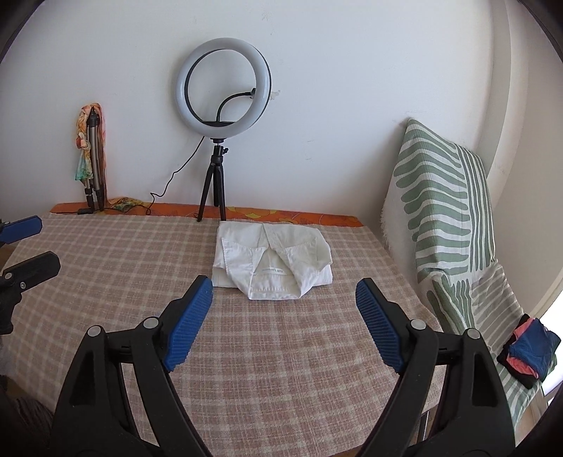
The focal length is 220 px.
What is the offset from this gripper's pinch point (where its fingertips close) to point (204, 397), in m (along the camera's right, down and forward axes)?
(-0.109, 0.203, 0.084)

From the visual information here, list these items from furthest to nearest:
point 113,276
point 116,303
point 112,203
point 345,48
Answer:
point 112,203 → point 345,48 → point 113,276 → point 116,303

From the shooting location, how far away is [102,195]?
488mm

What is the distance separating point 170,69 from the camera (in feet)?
1.28

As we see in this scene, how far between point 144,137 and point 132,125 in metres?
0.06

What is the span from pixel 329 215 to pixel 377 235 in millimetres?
257

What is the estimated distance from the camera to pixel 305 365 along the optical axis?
28.8cm

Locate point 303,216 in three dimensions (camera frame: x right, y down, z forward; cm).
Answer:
(6.5, -2.4, 69.5)

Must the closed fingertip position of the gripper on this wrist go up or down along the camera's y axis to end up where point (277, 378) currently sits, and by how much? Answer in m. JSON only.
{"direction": "down", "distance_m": 0.192}

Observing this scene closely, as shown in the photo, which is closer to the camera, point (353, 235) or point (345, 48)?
point (345, 48)

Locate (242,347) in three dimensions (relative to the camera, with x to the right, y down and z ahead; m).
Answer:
(-0.064, 0.194, 0.298)

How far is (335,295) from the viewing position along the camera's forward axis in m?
0.43

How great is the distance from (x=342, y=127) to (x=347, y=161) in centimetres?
11.1

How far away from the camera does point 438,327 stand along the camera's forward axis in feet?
1.15

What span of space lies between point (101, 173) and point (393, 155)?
933mm

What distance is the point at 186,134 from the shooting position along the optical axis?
50.6cm

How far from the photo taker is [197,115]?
47.1cm

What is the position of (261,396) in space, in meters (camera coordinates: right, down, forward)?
(-0.030, 0.242, 0.233)

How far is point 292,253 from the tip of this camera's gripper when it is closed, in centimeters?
31.9

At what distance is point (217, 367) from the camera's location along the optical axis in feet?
0.85

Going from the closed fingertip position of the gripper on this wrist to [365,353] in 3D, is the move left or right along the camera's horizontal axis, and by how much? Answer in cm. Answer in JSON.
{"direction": "right", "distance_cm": 14.2}

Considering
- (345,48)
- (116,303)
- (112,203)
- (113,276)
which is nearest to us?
(116,303)

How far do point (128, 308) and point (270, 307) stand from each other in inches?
10.37

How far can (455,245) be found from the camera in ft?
1.76

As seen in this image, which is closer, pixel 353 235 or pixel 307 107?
pixel 307 107

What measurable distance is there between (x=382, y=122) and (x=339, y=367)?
0.66 meters
